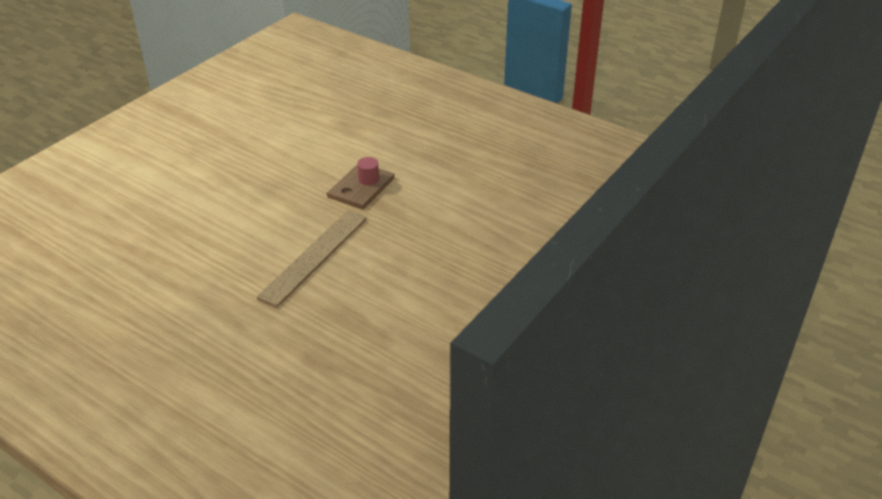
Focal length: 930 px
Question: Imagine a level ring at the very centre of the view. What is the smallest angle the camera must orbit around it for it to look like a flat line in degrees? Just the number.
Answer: 40

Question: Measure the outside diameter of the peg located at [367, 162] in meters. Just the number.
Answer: 0.03

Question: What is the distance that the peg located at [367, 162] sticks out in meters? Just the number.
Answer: 0.03

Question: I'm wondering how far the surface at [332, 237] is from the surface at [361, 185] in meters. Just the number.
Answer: 0.11

